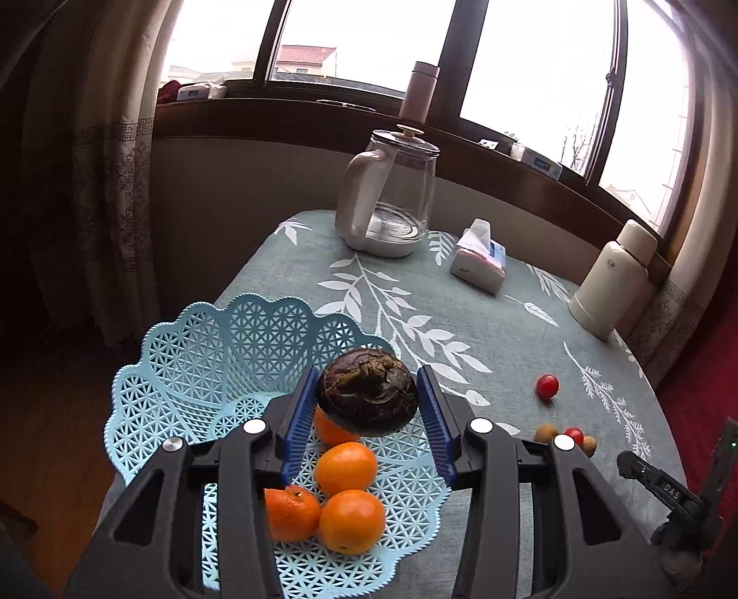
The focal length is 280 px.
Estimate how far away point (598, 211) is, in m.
0.59
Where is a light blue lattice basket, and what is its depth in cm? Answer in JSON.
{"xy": [203, 350], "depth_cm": 18.7}
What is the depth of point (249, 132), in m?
0.58
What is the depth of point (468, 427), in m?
0.07
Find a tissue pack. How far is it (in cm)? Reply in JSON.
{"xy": [480, 258], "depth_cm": 43.0}
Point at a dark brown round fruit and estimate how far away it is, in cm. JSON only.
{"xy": [368, 392], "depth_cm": 9.9}
